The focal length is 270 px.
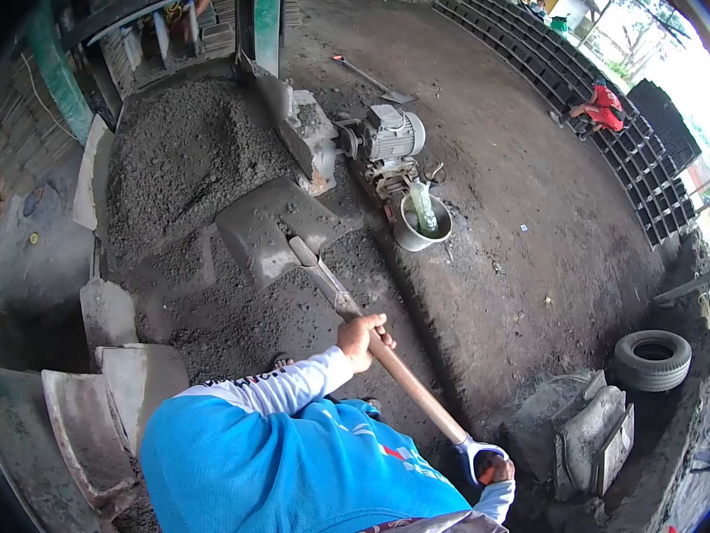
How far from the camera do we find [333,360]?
16.92 inches

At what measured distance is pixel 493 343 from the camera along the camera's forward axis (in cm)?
125.4

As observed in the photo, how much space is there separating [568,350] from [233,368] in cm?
198.7

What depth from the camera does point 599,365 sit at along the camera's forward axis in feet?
4.022

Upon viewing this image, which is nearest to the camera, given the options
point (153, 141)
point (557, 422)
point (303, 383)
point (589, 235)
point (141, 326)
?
point (303, 383)

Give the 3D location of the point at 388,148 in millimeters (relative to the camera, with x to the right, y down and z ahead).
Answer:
(152, -544, 1170)

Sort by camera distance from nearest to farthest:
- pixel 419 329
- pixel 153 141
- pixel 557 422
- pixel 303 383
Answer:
pixel 303 383 → pixel 153 141 → pixel 557 422 → pixel 419 329

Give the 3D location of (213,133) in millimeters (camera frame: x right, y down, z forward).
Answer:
(-432, -401, 676)

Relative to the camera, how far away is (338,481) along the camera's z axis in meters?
0.155

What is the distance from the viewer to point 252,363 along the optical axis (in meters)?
1.243

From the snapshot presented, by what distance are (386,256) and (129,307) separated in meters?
1.401

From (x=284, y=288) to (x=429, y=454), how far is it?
121.7 centimetres

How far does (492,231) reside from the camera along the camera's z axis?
155.0cm

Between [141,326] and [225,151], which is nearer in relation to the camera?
[225,151]

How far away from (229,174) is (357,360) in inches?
21.18

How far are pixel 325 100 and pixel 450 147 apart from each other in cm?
100.3

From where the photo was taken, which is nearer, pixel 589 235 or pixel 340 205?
pixel 340 205

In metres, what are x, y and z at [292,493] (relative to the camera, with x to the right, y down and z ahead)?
(-0.043, 0.148, 0.130)

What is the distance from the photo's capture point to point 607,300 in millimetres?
1484

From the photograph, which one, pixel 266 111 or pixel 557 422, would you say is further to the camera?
pixel 557 422

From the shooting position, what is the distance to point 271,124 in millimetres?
643

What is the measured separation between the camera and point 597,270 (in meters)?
1.566

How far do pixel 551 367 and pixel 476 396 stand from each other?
57.9cm
